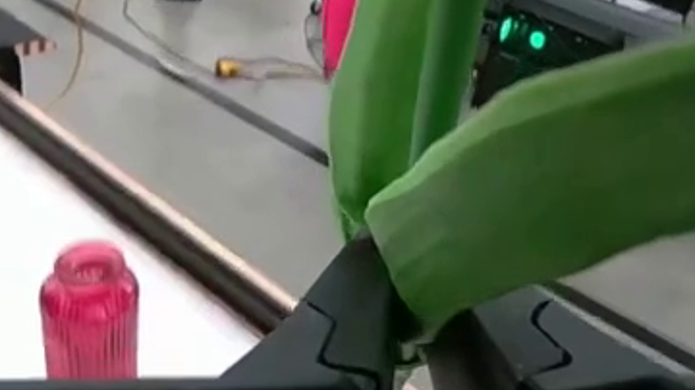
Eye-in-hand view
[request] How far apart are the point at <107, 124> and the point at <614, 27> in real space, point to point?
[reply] 2.03 metres
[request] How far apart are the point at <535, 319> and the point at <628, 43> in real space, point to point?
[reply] 2.75 metres
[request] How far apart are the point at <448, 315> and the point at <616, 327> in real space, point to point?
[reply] 1.95 metres
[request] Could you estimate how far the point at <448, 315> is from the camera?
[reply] 0.08 metres
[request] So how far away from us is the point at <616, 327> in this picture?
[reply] 1.84 metres
